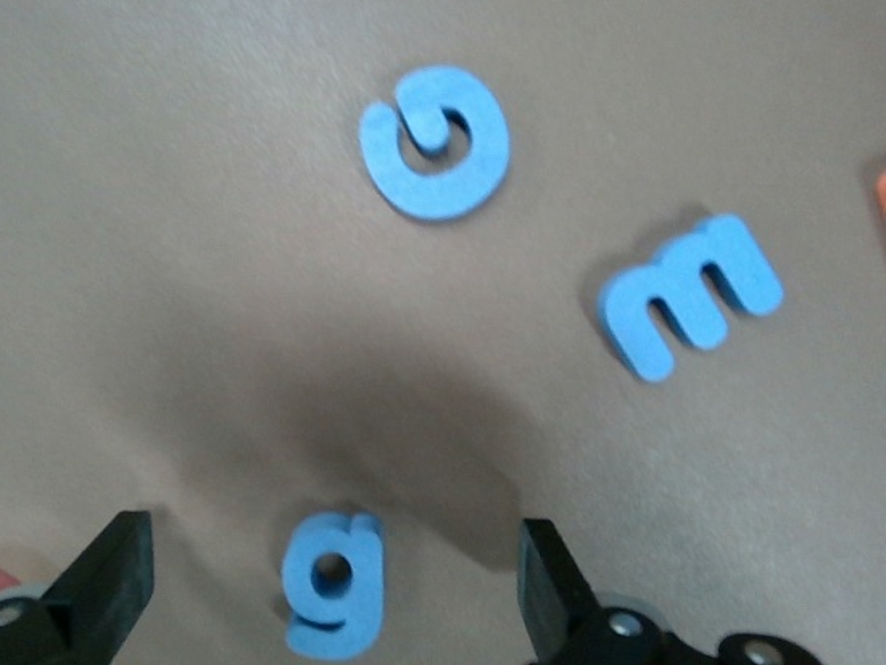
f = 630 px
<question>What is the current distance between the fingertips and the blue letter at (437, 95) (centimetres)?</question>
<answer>11.5 cm.</answer>
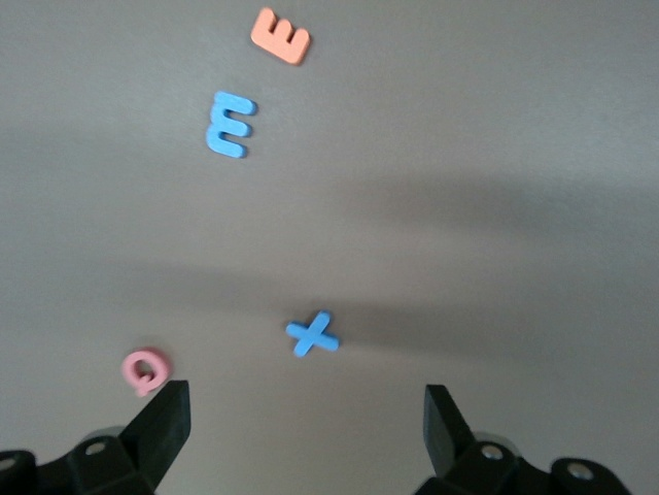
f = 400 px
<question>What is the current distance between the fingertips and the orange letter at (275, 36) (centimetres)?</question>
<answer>20.2 cm.</answer>
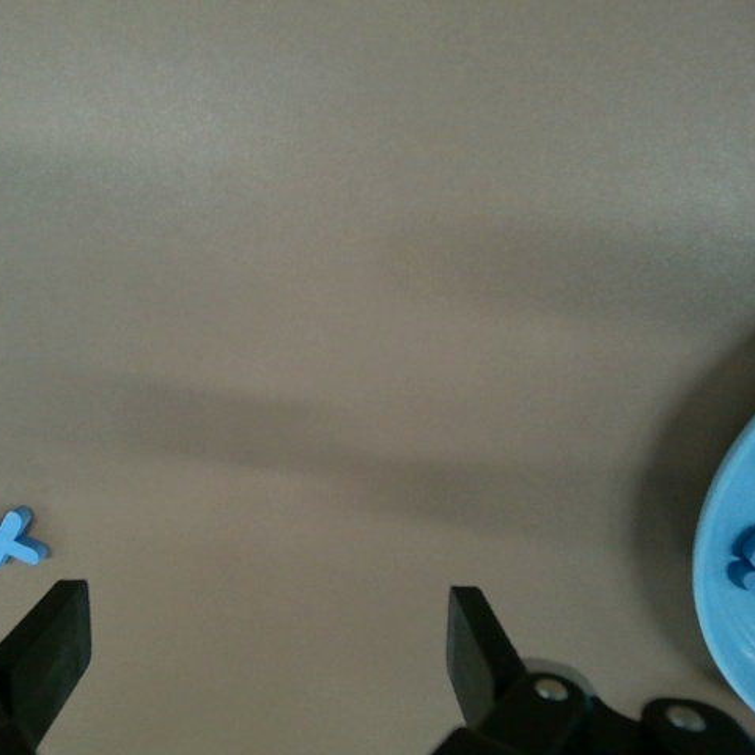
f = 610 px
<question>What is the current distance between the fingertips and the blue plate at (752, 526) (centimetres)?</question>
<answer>19.7 cm.</answer>
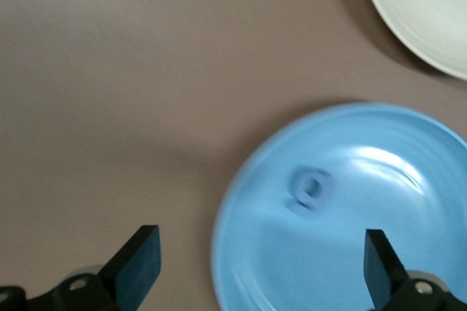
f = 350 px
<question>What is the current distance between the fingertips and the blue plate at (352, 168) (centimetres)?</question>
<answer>10.1 cm.</answer>
